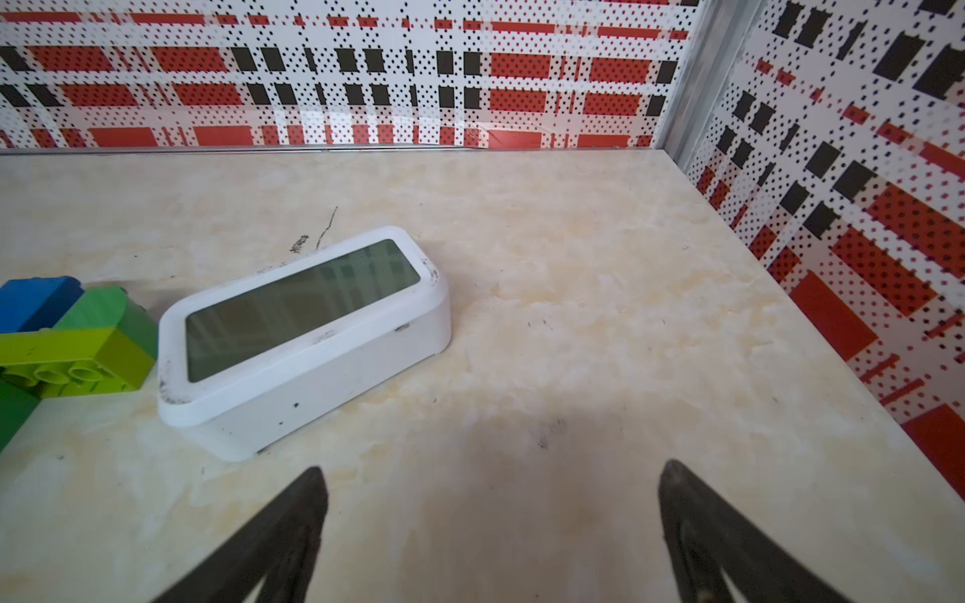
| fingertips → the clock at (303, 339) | 0.109 meters |
